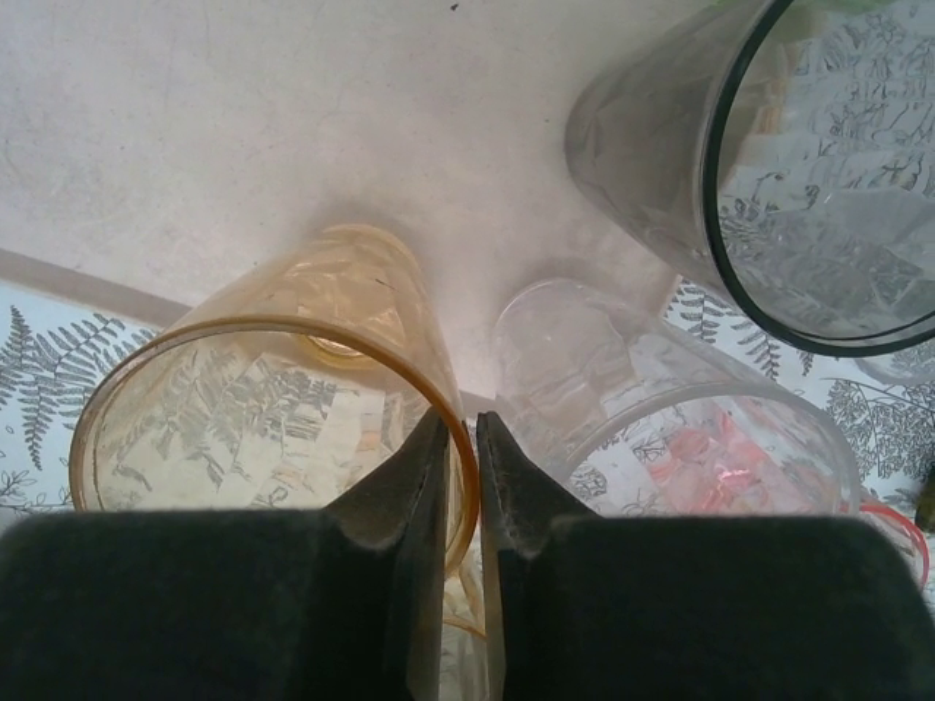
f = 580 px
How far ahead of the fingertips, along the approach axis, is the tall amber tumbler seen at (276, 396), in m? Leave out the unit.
0.033
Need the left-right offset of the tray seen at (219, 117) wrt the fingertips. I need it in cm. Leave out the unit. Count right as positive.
-9.5
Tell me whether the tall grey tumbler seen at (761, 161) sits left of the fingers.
no
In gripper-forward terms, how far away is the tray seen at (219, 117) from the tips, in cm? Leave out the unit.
12.5
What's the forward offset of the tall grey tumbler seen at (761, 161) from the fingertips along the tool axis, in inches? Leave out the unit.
5.6
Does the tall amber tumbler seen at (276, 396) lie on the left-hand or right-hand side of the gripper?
left
